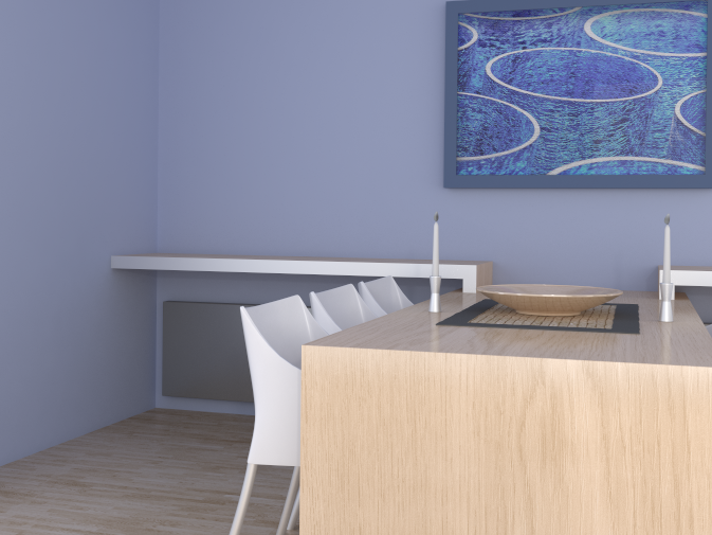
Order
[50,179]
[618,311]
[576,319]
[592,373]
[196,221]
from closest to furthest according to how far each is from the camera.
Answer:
[592,373]
[576,319]
[618,311]
[50,179]
[196,221]

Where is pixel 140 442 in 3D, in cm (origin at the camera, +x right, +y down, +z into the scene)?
(-99, 80, 435)

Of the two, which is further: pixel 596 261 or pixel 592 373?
pixel 596 261

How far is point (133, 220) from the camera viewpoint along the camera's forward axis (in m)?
4.85

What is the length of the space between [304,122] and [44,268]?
1496mm

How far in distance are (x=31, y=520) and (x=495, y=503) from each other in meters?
1.76

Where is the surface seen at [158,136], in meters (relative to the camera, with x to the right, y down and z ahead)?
(-1.07, -0.71, 5.06)

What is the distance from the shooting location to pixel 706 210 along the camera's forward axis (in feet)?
14.0

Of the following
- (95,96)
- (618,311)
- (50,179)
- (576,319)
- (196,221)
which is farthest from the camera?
(196,221)

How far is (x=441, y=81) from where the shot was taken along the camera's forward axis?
15.1ft

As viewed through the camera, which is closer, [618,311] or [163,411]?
[618,311]

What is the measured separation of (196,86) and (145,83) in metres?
0.27

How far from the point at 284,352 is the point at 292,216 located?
6.59 feet

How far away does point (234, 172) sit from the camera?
494cm

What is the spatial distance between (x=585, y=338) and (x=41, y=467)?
7.92ft

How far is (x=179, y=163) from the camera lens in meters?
5.03

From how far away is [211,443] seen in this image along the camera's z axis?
14.3 ft

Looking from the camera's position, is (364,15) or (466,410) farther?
(364,15)

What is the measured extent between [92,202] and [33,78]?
700 mm

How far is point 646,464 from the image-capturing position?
2.14 m

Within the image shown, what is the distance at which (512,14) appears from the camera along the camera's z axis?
441cm

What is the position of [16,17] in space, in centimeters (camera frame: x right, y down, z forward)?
(-142, -105, 389)

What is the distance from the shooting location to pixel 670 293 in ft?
9.90
